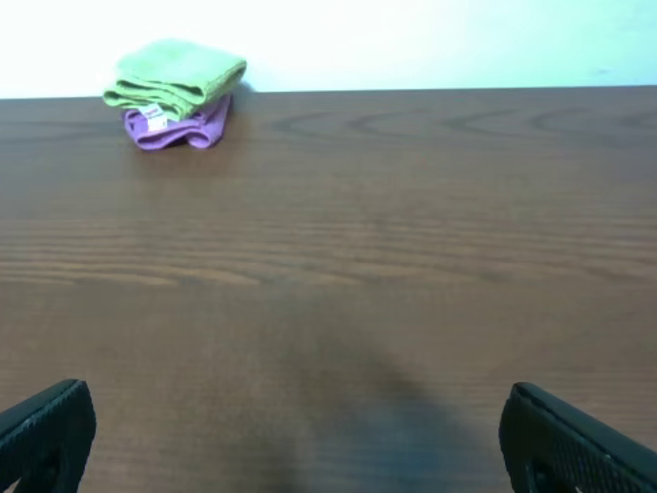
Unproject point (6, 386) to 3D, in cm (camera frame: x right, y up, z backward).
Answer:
(-19.5, -8.5, -25.2)

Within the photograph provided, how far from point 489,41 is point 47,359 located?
0.589 metres

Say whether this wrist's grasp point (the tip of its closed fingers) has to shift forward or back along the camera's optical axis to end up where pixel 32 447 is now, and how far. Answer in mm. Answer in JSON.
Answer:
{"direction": "back", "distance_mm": 24}

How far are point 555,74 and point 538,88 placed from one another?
3.3cm

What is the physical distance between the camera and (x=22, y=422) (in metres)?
0.069

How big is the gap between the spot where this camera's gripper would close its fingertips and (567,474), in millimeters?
52

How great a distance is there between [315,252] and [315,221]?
40mm

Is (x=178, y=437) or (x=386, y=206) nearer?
(x=178, y=437)

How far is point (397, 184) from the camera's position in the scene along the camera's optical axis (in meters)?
0.423

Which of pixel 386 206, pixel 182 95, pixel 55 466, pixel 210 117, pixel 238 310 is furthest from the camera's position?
pixel 210 117

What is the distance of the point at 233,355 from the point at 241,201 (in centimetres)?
16.6

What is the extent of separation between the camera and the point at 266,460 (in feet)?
0.745

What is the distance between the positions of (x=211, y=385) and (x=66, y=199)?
0.258 m

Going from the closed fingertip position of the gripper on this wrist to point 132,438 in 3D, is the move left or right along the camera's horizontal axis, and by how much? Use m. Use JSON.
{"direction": "left", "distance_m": 0.098}

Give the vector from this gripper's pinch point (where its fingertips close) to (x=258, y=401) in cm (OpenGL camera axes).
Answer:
(-3.2, -5.5, -15.7)

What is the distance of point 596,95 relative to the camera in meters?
0.582

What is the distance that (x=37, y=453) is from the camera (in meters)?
0.073

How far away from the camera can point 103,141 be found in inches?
18.92

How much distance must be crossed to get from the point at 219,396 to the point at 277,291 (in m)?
0.088

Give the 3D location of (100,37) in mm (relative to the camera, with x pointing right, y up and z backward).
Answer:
(-291, 266, -542)

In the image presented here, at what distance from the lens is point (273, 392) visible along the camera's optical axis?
0.257m

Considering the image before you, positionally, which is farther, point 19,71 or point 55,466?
point 19,71

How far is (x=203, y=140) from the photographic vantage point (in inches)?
18.21

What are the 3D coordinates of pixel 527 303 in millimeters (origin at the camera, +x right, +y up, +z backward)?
(136, -39, -315)

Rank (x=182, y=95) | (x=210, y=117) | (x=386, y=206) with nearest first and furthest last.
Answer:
1. (x=386, y=206)
2. (x=182, y=95)
3. (x=210, y=117)

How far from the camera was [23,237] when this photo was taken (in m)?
0.354

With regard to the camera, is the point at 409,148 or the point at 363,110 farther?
the point at 363,110
